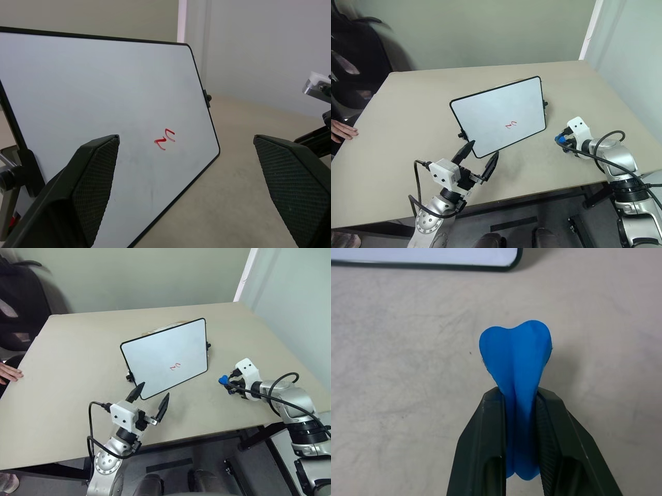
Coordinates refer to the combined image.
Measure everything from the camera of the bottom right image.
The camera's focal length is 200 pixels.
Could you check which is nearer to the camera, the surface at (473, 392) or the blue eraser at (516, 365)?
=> blue eraser at (516, 365)
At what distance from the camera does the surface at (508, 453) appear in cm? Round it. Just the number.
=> 8
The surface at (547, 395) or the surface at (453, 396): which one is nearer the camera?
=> surface at (547, 395)
